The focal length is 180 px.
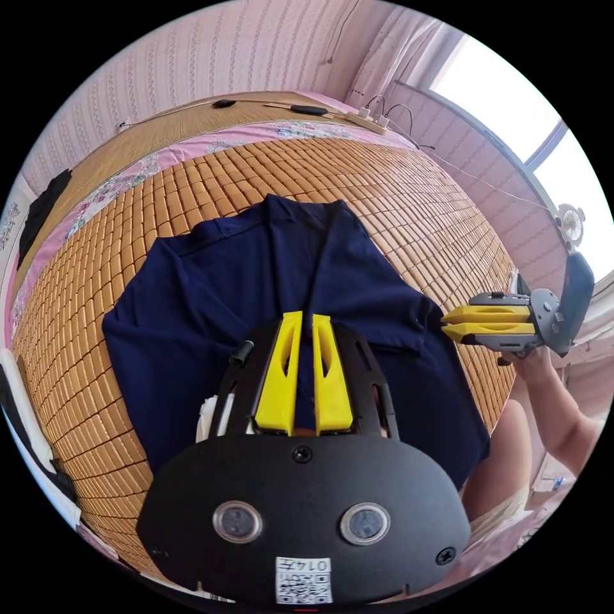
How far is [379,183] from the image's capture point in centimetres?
31.8

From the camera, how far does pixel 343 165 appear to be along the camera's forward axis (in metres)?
0.32

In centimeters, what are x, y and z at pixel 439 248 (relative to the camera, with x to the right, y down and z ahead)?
(25.9, -13.1, 29.2)

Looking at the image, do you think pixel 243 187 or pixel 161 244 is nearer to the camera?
pixel 161 244

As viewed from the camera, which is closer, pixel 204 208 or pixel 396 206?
pixel 204 208

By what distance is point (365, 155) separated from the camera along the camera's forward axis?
36.1 centimetres

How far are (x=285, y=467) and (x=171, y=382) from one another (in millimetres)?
167

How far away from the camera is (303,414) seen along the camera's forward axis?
161mm

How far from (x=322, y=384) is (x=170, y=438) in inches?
7.22

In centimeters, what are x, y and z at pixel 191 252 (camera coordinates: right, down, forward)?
(-14.0, -7.2, 17.9)

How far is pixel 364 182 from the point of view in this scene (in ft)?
1.00

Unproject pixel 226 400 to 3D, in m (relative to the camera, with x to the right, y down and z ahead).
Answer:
(-0.035, 0.036, 0.065)

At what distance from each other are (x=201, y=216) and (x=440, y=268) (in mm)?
404

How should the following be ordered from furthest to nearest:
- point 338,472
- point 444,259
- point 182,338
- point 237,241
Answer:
point 444,259 > point 237,241 > point 182,338 > point 338,472

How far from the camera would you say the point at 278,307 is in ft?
0.62

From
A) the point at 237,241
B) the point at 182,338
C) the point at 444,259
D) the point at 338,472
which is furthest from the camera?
the point at 444,259

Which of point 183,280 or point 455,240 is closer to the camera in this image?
point 183,280

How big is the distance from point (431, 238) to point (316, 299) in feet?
0.95

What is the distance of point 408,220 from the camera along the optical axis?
295mm

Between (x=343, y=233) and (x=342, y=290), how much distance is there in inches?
3.40

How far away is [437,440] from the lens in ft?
0.56

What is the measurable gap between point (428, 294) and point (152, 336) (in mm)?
370

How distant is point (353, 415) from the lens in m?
0.06
